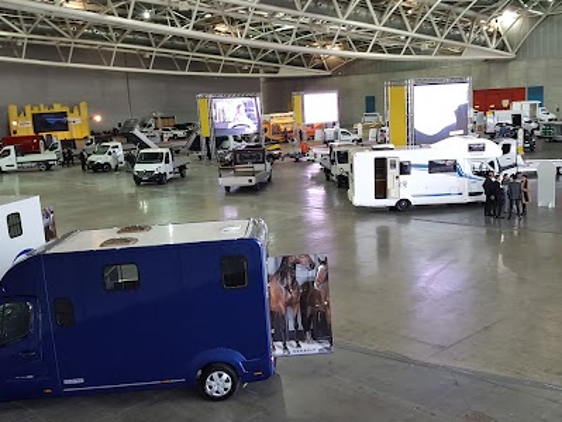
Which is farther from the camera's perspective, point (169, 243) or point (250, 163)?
point (250, 163)

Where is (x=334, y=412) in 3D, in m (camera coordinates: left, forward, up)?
(-0.64, 7.26, -2.39)

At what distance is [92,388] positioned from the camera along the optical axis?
7.68 m

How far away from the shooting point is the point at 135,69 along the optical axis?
60082 millimetres

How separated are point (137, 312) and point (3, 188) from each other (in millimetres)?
25576

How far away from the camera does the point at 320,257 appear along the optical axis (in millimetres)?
8203

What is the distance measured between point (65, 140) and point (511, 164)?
41907 millimetres

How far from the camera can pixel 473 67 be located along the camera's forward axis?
53965mm

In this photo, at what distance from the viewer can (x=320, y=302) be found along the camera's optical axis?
328 inches

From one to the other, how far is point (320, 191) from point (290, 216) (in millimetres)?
5611

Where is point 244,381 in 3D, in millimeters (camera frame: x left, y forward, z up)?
(460, 7783, -2161)

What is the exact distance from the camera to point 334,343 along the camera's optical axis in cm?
949

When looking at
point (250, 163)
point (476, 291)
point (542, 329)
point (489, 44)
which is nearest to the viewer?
point (542, 329)

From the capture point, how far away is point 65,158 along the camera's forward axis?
44062mm

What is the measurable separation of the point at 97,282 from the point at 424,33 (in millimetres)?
41814

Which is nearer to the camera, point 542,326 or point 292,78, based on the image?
point 542,326

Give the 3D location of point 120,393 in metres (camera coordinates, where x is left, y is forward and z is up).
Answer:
(2.03, 7.85, -2.30)

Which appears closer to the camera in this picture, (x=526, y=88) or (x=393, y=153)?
(x=393, y=153)

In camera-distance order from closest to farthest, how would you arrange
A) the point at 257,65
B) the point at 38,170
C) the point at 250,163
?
the point at 250,163
the point at 38,170
the point at 257,65

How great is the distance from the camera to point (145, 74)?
6558 cm

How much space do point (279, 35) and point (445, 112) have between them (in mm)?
31125

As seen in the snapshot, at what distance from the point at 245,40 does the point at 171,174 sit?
15.4 m

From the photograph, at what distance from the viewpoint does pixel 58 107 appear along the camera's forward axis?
5460 centimetres
